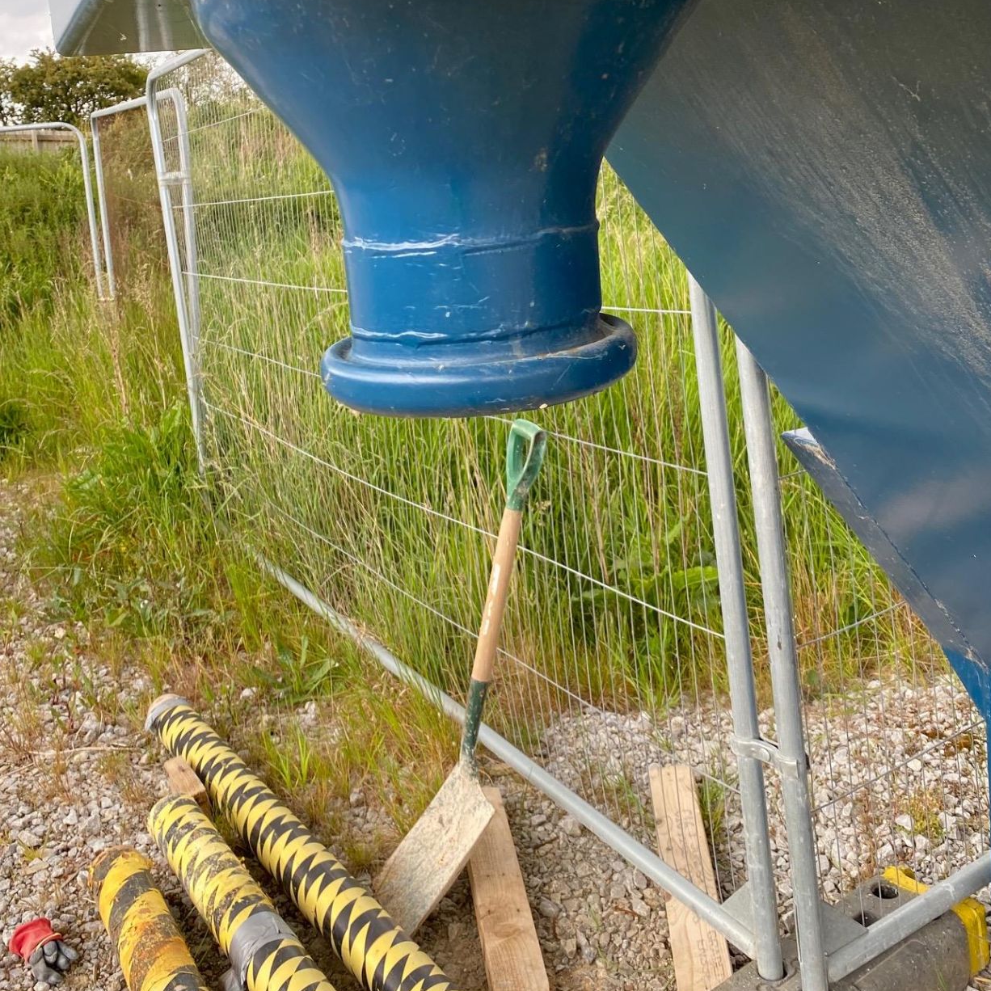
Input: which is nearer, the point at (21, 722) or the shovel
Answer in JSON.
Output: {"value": "shovel"}
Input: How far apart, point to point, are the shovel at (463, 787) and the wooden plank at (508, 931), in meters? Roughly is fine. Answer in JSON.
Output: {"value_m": 0.3}
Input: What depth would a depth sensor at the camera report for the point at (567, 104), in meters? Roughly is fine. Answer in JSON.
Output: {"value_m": 1.0}
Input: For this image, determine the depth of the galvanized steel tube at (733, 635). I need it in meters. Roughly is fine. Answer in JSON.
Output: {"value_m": 2.0}
